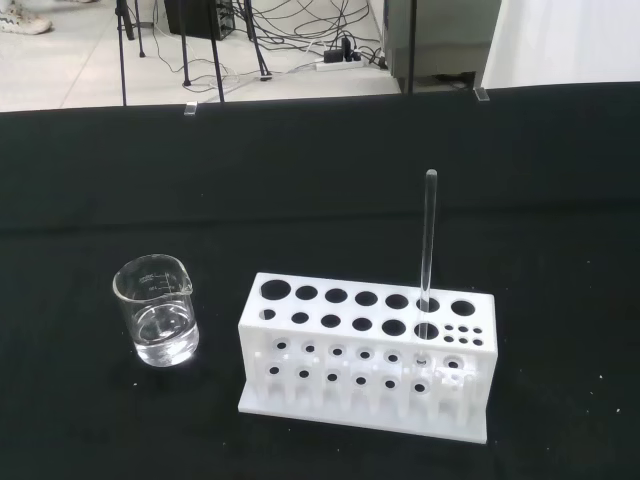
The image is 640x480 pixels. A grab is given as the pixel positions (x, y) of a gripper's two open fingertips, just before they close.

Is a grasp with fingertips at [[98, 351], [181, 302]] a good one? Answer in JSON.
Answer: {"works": false, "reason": "finger_hits_object"}

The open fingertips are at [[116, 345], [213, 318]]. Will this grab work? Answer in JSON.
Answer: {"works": false, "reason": "misses"}

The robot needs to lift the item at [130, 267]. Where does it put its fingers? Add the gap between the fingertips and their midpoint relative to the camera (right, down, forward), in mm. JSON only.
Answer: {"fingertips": [[108, 311], [200, 283]], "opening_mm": 89, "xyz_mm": [-164, 55, 601]}

